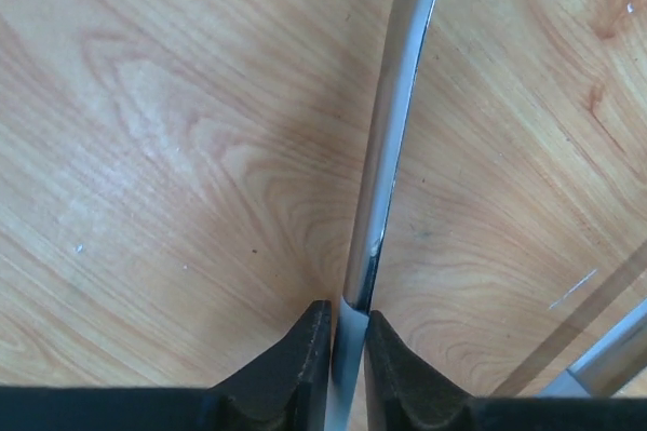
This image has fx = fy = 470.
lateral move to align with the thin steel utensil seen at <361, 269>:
0.5 centimeters to the right
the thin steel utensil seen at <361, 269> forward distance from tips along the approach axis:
1.1 centimeters
